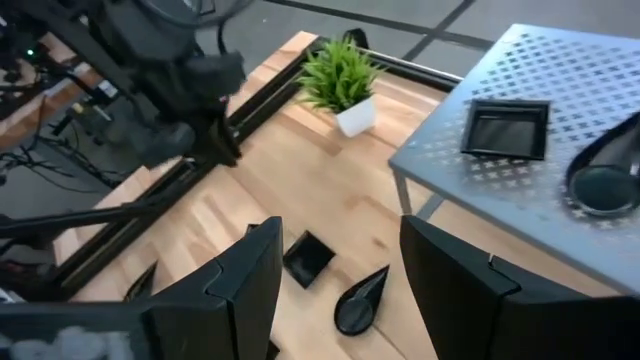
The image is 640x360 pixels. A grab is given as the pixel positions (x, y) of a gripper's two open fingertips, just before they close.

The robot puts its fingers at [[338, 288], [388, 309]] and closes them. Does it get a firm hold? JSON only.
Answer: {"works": true}

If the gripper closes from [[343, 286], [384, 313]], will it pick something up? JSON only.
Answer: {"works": true}

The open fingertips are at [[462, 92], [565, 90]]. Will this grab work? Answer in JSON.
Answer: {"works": false, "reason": "misses"}

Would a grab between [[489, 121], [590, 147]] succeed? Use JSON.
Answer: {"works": false, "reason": "slips"}

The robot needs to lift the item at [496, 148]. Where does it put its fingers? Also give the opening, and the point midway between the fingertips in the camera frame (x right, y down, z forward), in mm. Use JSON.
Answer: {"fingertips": [[453, 128], [562, 135]], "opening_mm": 86, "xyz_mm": [167, -41, 291]}

